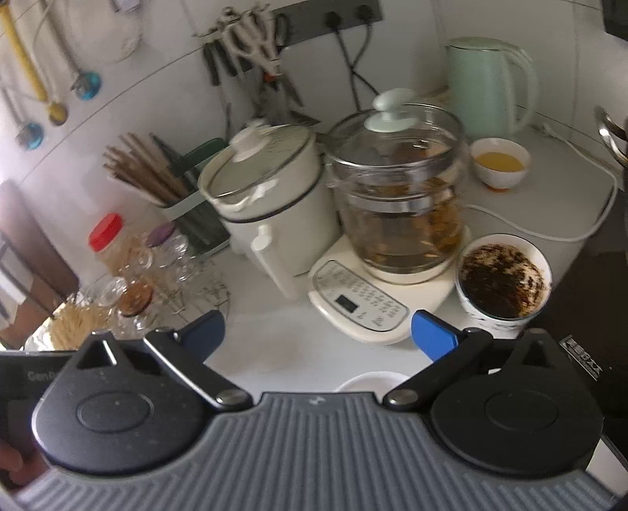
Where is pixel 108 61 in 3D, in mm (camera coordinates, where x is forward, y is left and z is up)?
(336, 375, 326)

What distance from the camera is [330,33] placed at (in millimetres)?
498

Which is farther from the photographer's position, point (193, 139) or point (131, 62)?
point (193, 139)

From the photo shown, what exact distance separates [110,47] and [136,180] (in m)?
0.26

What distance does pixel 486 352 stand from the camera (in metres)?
0.08

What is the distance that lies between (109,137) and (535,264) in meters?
0.71

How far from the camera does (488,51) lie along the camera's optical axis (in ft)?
1.17

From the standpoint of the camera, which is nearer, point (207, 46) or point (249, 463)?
point (249, 463)

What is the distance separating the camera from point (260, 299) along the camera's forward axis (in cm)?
44.0

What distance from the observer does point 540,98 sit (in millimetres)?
468

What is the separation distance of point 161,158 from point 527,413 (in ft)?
1.83

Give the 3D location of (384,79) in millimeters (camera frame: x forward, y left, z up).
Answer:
(616, -159, 402)

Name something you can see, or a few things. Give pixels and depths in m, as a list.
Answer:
- green kettle (483, 87): 0.411 m

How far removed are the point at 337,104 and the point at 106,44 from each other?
0.51 meters

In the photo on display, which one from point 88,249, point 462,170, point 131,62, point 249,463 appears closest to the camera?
point 249,463

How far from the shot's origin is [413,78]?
648 mm

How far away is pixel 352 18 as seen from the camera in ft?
1.61

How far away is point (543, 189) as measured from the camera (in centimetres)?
40.8
